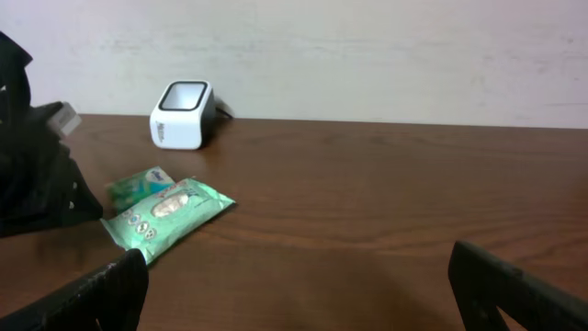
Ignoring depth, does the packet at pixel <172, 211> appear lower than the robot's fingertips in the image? no
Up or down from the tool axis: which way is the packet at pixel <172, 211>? down
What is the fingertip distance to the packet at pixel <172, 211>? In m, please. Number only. 0.267
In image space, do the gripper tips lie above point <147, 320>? yes
